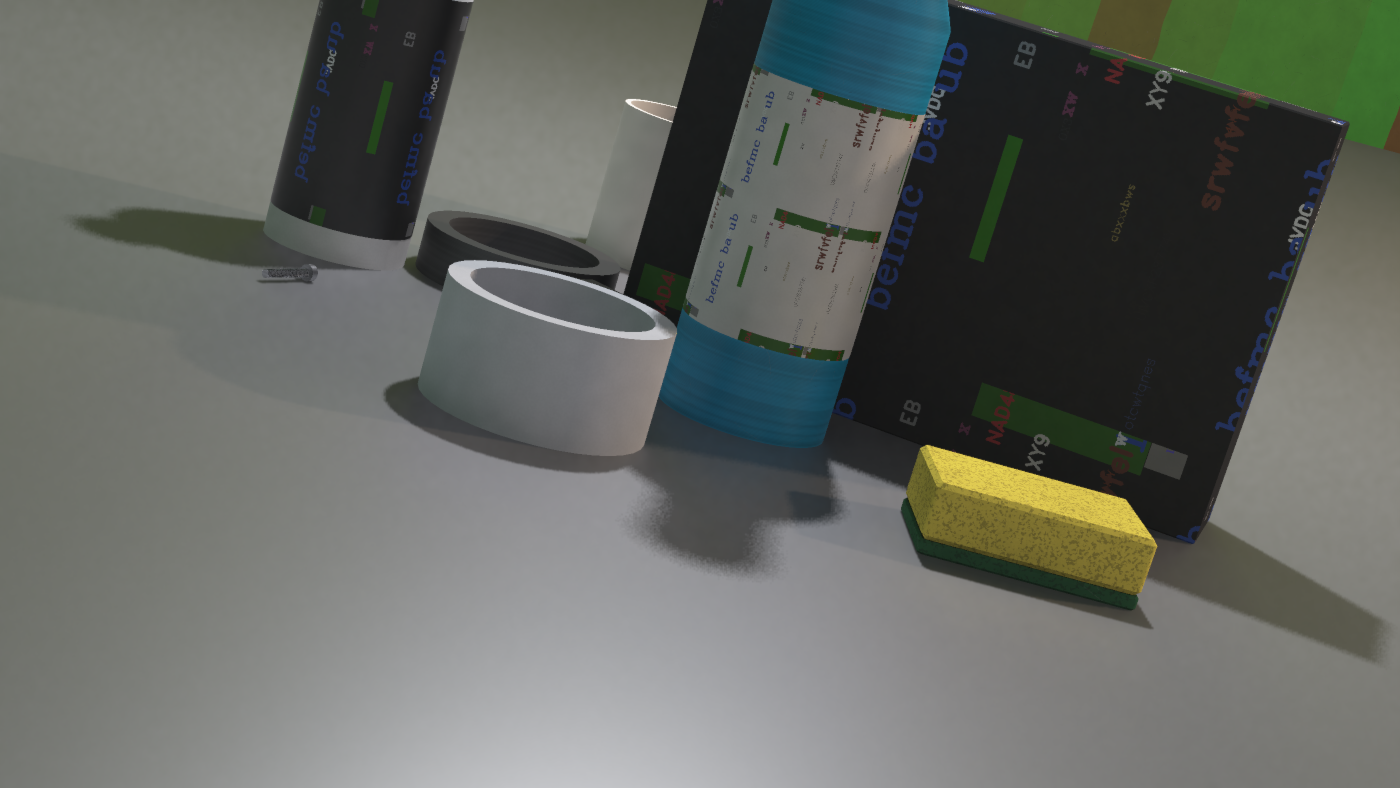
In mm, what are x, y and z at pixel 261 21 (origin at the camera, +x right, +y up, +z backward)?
(-342, 291, -1807)

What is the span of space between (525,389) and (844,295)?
0.17m

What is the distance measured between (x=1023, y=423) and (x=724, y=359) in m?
0.15

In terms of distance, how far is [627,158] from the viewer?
1262 mm

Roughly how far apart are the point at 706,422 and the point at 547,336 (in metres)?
0.13

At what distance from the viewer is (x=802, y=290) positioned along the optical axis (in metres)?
0.97

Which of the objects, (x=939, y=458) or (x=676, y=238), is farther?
(x=676, y=238)

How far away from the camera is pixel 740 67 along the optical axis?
1.07 metres

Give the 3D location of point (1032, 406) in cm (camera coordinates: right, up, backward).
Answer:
(15.0, -0.6, -104.5)

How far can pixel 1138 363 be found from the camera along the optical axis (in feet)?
3.37

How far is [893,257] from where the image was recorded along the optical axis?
3.465 feet

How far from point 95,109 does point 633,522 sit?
1.907 ft

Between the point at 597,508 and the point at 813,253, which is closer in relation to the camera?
the point at 597,508

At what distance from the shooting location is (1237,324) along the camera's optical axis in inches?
39.79

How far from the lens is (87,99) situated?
4.244 ft

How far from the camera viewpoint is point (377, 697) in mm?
610

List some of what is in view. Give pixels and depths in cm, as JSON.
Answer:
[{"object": "bolt", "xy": [304, 273], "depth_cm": 102.5}]

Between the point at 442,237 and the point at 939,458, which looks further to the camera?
the point at 442,237
